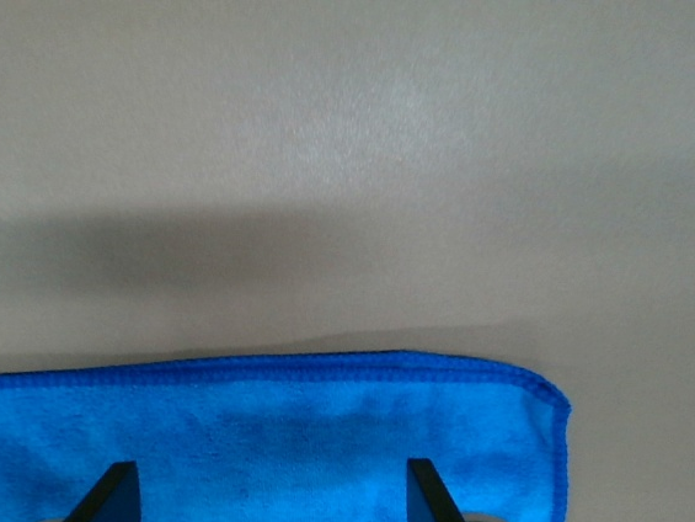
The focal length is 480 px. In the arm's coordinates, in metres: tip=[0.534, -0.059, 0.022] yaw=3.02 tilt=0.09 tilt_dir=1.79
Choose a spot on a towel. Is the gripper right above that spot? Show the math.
Towel: pixel (272, 456)
Spot straight below the gripper: (274, 438)
Error right in the image ≈ -0.001 m
Error up in the image ≈ -0.008 m
Image right, in the arm's axes = (cos(yaw), sin(yaw)) = (cos(3.02), sin(3.02)) = (-0.993, 0.121)
Image up, in the arm's axes = (-sin(yaw), cos(yaw)) = (-0.121, -0.993)
Move = error right * image right + error up * image up = -0.001 * (-0.993, 0.121) + (-0.008) * (-0.121, -0.993) = (0.002, 0.008) m
Target = tip + move = (0.534, -0.059) + (0.002, 0.008) = (0.536, -0.051) m
Length of the move = sqrt(0.002^2 + 0.008^2) = 0.008 m
Lined up (within 0.02 m)? 0.008 < 0.02, so yes
